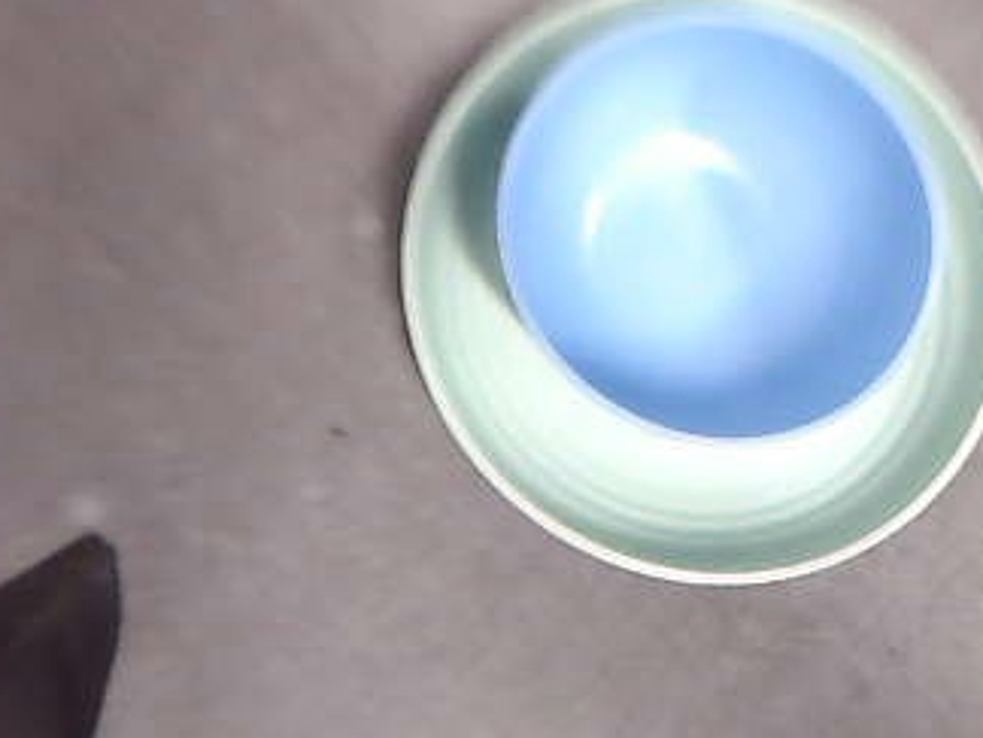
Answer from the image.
From fingertips to the plate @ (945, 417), what's the distance?
=> 36 centimeters
From fingertips to the bowl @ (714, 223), what's the distance?
=> 35 centimeters
